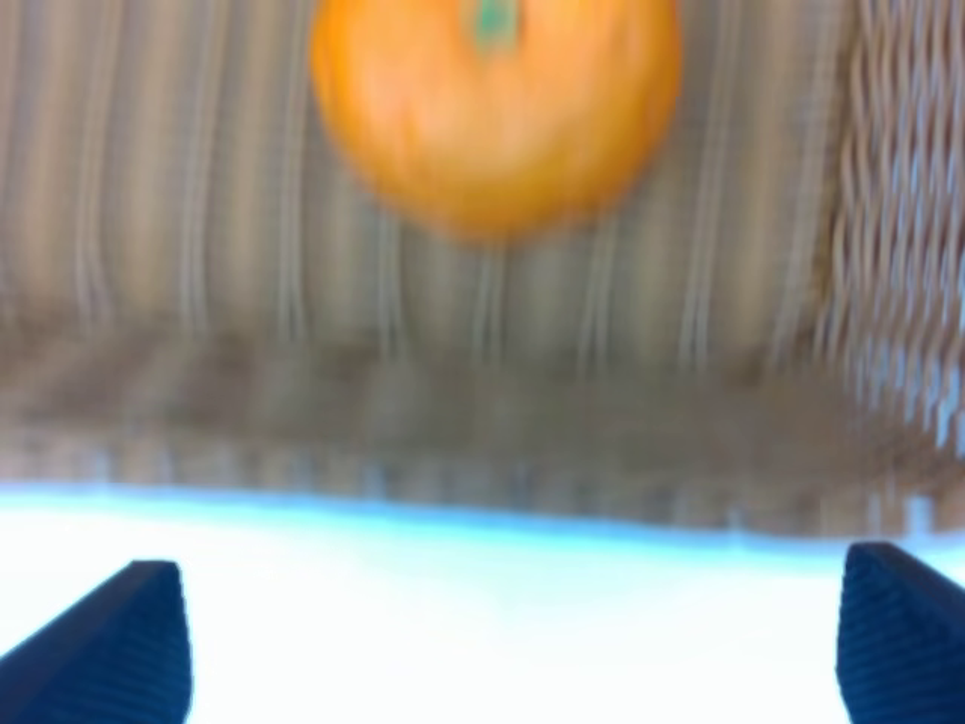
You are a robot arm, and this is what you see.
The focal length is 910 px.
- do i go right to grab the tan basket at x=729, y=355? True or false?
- true
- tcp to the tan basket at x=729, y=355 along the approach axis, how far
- approx. 13.0 centimeters
